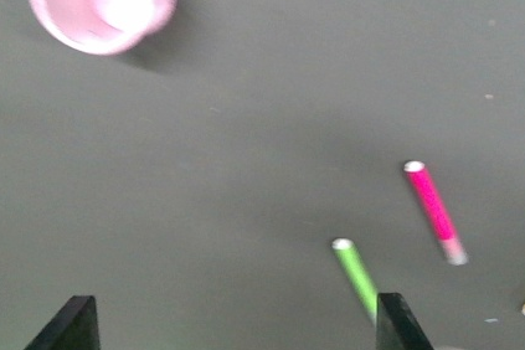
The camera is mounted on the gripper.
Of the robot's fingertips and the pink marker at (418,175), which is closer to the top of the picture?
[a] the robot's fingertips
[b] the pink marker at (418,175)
b
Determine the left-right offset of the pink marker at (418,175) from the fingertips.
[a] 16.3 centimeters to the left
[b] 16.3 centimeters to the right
b
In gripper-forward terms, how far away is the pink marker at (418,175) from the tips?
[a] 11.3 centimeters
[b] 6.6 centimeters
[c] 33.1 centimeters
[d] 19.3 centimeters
c
